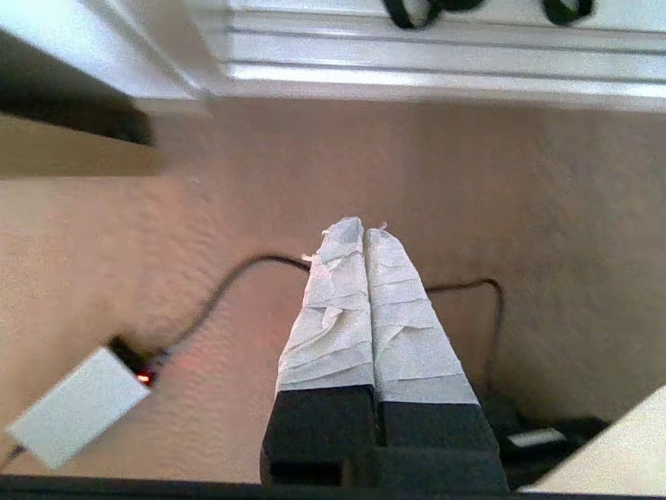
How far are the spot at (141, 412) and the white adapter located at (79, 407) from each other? The vector from the spot at (141, 412) to the white adapter located at (79, 407) has a length of 0.105 meters.
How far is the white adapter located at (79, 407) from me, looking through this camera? The white adapter located at (79, 407) appears at a camera distance of 0.694 meters.
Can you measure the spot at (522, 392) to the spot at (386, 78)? The distance of the spot at (522, 392) from the spot at (386, 78) is about 0.616 meters.
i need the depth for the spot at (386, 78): From the viewpoint of this photo, the spot at (386, 78) is 0.665 meters away.
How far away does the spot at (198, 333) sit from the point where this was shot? The z-distance from the camera to the spot at (198, 333) is 0.755 meters.
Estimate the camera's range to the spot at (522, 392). The spot at (522, 392) sits 0.851 meters from the camera.
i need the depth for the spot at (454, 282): The image puts the spot at (454, 282) at a depth of 0.802 meters.
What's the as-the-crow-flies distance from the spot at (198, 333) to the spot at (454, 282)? From the spot at (198, 333) to the spot at (454, 282) it is 0.454 meters.
